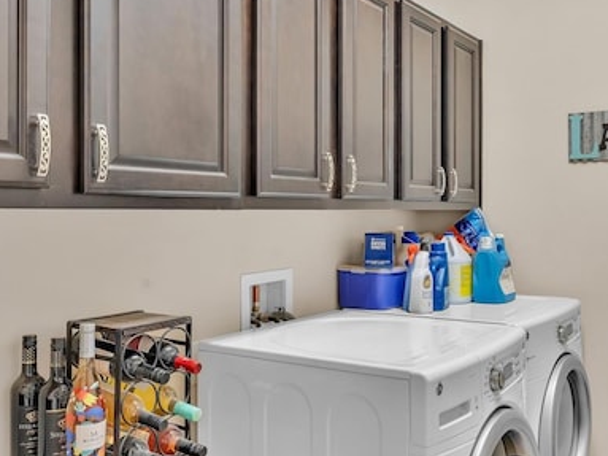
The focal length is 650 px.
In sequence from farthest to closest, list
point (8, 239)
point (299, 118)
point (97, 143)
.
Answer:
point (299, 118) > point (8, 239) > point (97, 143)

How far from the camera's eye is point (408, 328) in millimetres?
2070

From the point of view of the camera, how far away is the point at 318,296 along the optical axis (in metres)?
2.38

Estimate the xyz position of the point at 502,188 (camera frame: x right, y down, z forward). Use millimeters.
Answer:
(905, -181, 2868)

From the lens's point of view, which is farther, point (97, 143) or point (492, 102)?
point (492, 102)

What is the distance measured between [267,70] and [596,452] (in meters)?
2.15

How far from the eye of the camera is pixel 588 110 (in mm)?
2630

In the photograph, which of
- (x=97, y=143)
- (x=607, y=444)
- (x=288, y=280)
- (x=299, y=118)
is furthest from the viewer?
(x=607, y=444)

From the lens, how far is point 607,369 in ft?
8.56

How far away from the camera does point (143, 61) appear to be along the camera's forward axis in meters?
1.28

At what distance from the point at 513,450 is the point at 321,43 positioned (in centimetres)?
127

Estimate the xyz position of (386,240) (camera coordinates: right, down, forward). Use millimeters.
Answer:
(312, 48, 2418)

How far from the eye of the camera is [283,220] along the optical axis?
2.22 metres

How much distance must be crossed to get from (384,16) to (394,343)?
3.48 feet

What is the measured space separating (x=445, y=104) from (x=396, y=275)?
72 centimetres

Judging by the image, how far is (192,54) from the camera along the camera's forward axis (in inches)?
54.9

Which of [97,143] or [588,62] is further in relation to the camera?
[588,62]

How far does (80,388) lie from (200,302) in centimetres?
59

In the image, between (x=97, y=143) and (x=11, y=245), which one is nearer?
(x=97, y=143)

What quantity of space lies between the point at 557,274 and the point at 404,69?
1.19 metres

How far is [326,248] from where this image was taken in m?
2.43

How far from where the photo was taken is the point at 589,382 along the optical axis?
2631mm

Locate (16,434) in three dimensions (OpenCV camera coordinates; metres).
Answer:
(-0.57, 0.42, 1.39)
